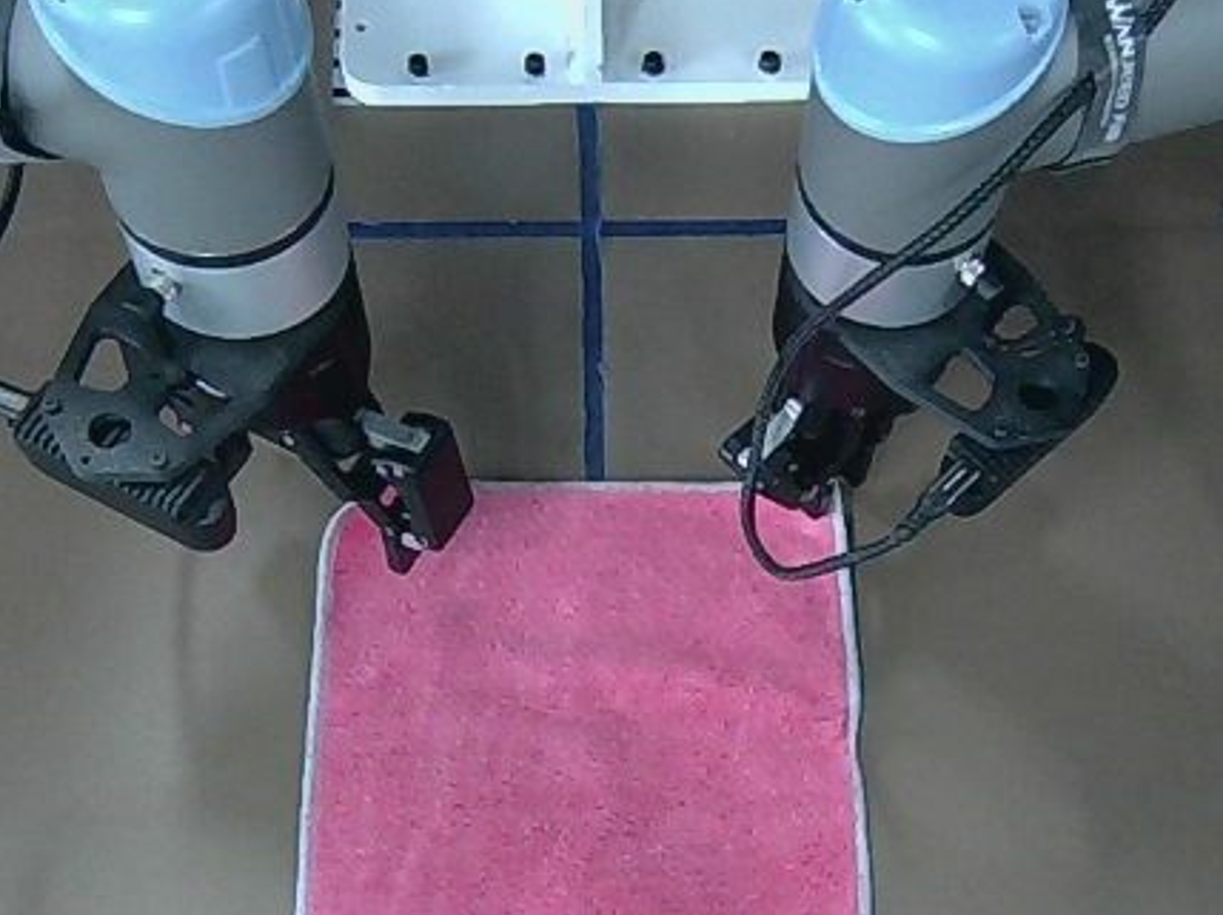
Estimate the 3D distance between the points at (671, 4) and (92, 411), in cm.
47.7
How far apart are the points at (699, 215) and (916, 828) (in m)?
0.349
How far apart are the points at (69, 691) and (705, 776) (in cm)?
28.6
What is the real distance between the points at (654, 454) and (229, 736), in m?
0.239
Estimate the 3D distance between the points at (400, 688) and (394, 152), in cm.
30.7
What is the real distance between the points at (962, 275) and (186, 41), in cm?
28.2
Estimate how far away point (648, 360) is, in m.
0.962
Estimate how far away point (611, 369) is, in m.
0.962
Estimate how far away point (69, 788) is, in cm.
85.7
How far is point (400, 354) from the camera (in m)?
0.963
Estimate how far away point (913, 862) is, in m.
0.857
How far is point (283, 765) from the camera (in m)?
0.870
